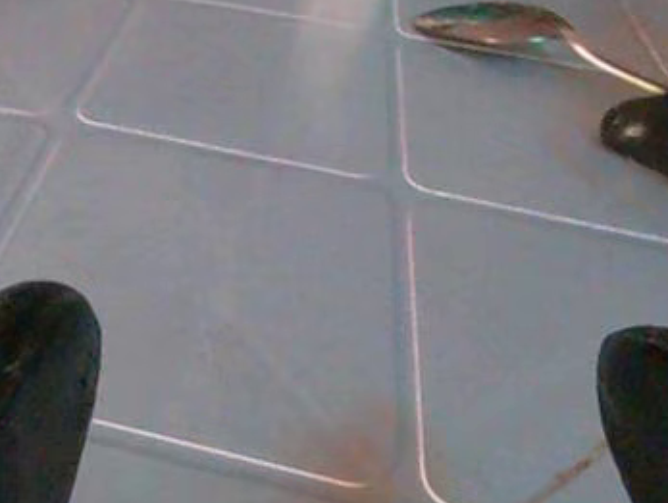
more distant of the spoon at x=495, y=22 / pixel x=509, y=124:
The spoon at x=495, y=22.
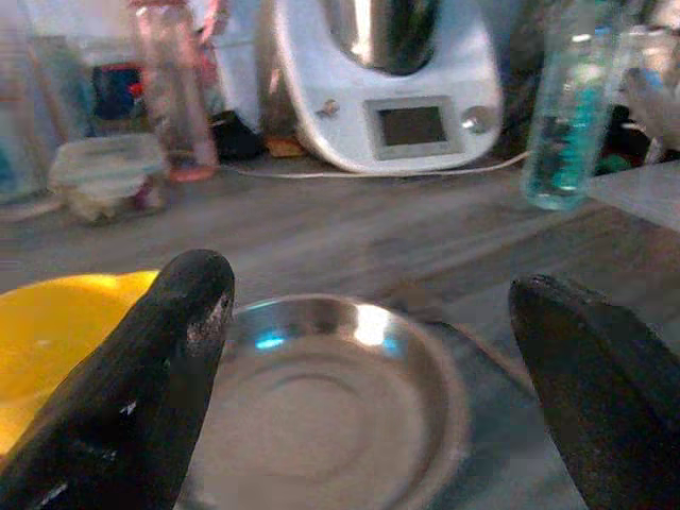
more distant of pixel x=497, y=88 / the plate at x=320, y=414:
Pixel x=497, y=88.
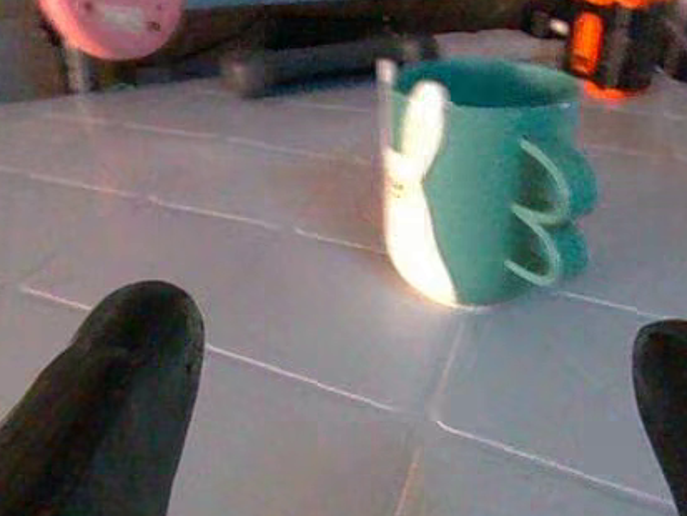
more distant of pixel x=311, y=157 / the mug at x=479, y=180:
Pixel x=311, y=157.
